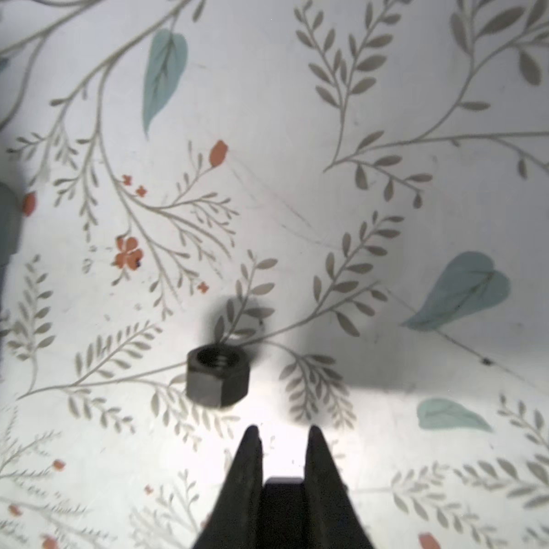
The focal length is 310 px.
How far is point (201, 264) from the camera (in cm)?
11.3
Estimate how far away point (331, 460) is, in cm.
7.8
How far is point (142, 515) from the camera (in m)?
0.139
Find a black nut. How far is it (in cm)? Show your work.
Position in the image: (216, 363)
Edge pixels: (216, 407), (219, 343)
Apparent size = sqrt((219 - 216)^2 + (407 - 343)^2) = 64 px
Physical size: about 2.2 cm
Distance from the camera = focal length * physical size / apparent size = 310 * 2.2 / 64 = 10.7 cm
